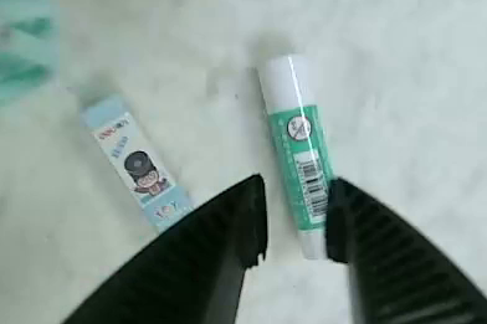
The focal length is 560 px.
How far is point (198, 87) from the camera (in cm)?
23.3
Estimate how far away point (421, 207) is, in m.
0.237
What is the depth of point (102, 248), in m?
0.228
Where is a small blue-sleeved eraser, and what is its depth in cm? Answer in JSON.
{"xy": [138, 165], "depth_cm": 22.7}
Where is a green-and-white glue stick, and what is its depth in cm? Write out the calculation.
Pixel: (298, 152)
Endpoints: (279, 162), (327, 151)
Span in the image = √((327 − 279)² + (162 − 151)²) = 49 px
Physical span ≈ 2.1 cm
Distance = focal length × physical span / span in the image = 560 × 2.1 / 49 = 24.0 cm
